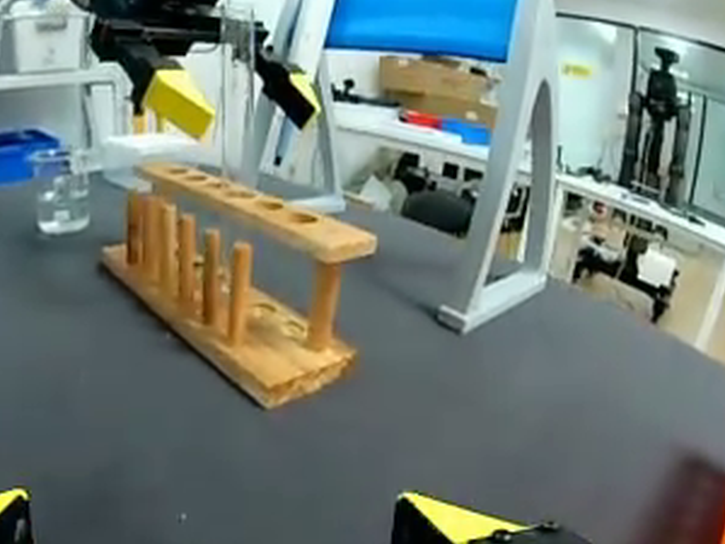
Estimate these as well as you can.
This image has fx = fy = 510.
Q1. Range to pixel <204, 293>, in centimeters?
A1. Approximately 29.3cm.

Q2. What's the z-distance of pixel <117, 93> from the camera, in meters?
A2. Approximately 1.741m.

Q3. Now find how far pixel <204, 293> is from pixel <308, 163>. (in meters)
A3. Approximately 2.955m.

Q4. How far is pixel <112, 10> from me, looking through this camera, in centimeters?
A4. Approximately 29.3cm.

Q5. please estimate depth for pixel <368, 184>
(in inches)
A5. Approximately 127.0in.

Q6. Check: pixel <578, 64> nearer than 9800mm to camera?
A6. Yep.

